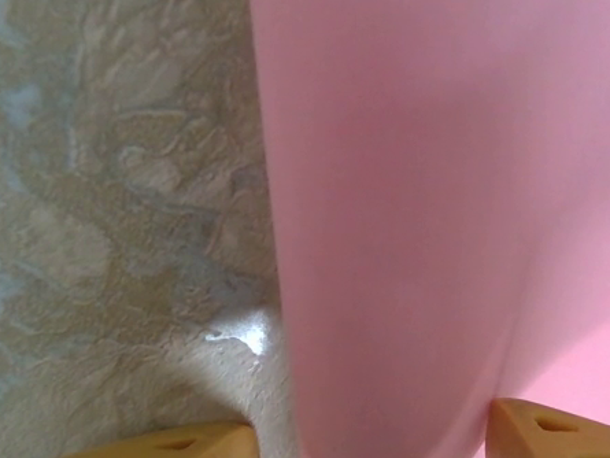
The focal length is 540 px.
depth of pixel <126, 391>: 2.8 inches.
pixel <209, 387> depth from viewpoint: 2.9 inches.
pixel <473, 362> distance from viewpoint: 3.1 inches.
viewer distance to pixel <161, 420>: 3.0 inches.
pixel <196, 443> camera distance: 3.0 inches.
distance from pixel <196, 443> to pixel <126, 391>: 0.5 inches.
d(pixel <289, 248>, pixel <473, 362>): 1.4 inches.
